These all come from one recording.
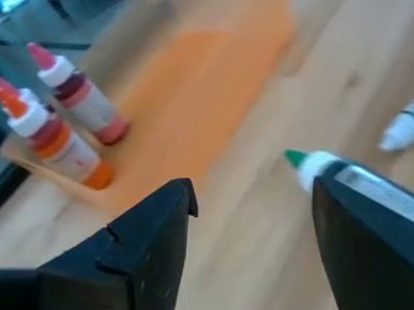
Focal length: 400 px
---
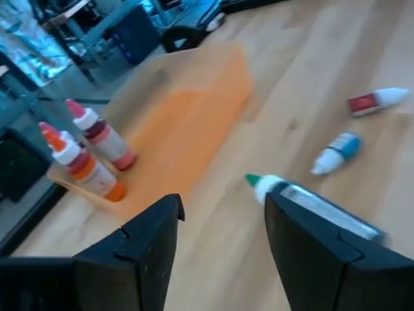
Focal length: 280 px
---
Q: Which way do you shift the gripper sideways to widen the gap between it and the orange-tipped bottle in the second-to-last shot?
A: Right.
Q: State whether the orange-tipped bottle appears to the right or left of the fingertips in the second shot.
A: Left.
